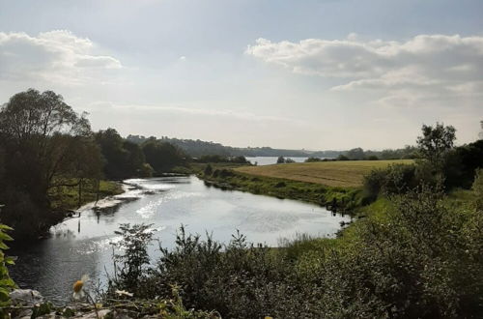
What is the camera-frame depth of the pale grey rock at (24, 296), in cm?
467.2
